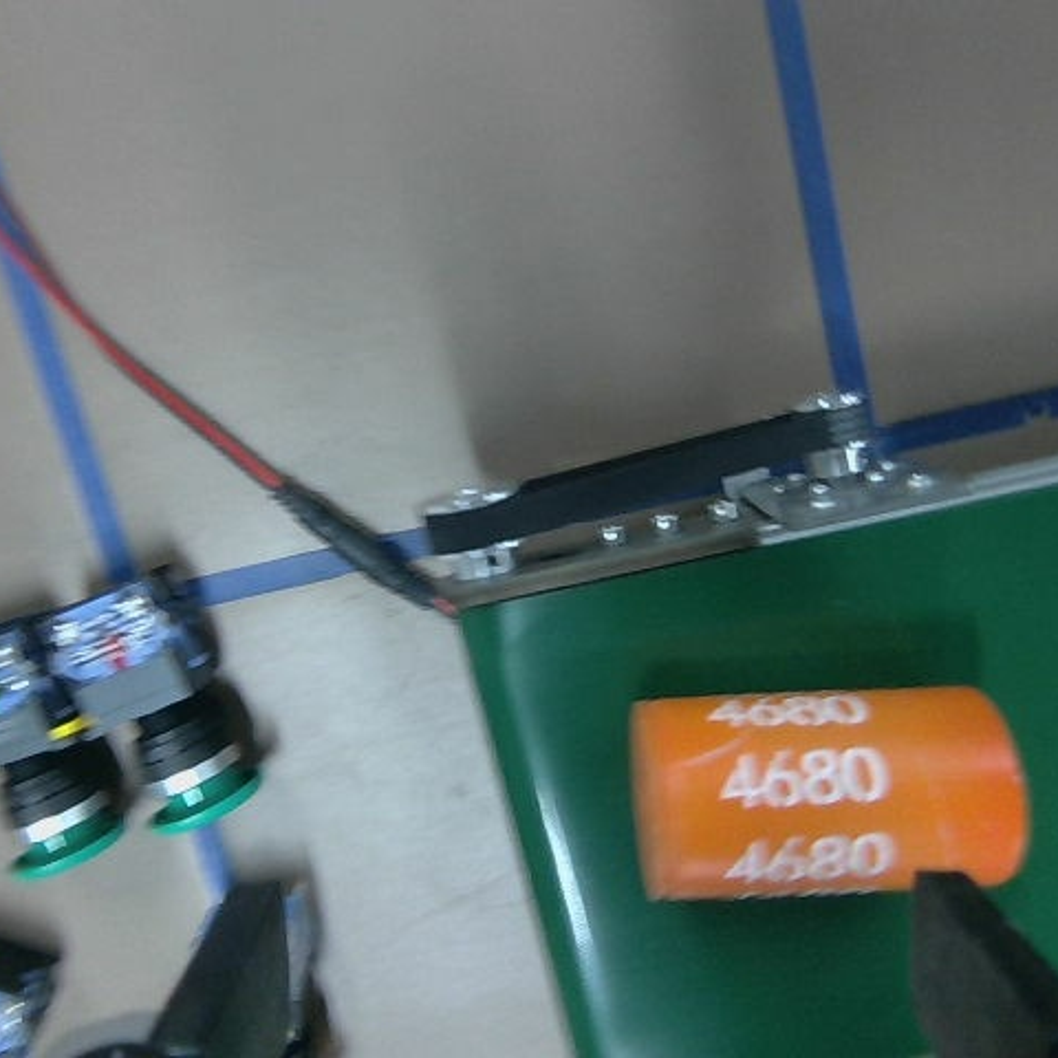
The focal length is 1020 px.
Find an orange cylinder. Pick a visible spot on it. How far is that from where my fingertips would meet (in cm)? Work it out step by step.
Where the fingertips would meet: at (590, 899), depth: about 16.0 cm
Orange cylinder: at (825, 792), depth: about 23.5 cm
Ahead = object depth - fingertip depth = 23.5 - 16.0 = 7.5 cm
Right of the fingertips: about 6.0 cm
Down from the fingertips: about 0.2 cm
Total distance = sqrt(ahead^2 + right^2 + down^2) = sqrt(7.5^2 + 6.0^2 + 0.2^2) = 9.6 cm
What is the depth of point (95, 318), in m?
0.316
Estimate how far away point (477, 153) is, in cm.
30.4
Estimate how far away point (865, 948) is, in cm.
27.3
